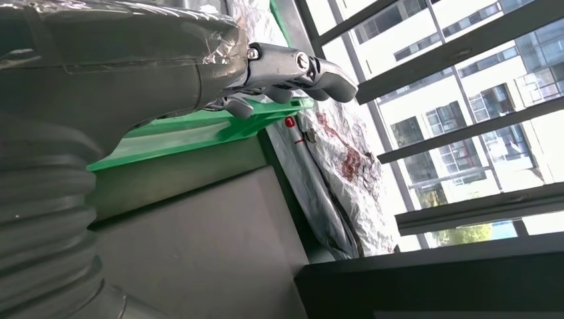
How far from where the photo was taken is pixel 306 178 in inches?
19.13

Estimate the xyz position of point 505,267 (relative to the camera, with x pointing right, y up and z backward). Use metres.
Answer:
(0.198, -0.096, -0.253)

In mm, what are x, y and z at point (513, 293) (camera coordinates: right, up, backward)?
(205, -119, -253)

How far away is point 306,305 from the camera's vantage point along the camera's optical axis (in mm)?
380

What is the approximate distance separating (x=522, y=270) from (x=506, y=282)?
0.058ft

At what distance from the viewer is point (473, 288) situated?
269 mm

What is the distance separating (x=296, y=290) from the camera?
383mm

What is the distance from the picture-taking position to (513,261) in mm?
249

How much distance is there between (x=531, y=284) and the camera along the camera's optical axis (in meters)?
0.24

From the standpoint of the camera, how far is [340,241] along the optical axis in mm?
483

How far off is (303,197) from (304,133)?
0.11 meters

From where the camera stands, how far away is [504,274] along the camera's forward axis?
0.25 metres

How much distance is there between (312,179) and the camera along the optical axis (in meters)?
0.48

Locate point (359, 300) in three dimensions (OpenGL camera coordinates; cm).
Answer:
(9.0, -16.5, -33.6)
